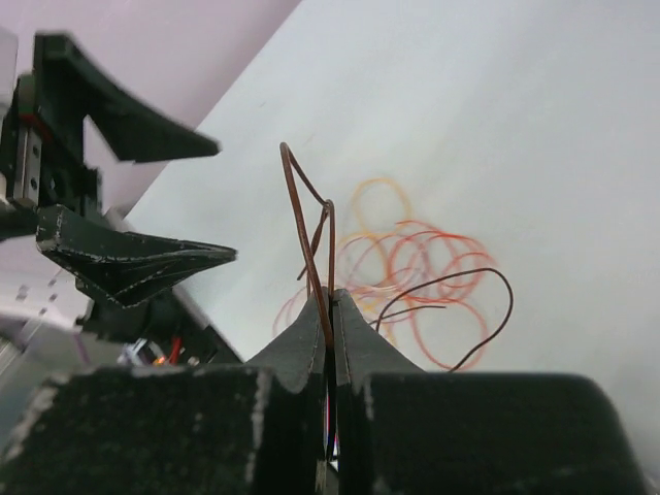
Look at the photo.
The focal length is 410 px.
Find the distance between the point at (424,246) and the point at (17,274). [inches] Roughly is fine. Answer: Approx. 19 inches
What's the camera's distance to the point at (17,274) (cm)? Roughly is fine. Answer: Approx. 45 centimetres
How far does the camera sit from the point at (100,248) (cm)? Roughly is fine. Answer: Approx. 21 centimetres
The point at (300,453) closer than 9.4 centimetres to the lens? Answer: Yes
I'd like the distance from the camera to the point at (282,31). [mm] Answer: Approx. 764 millimetres
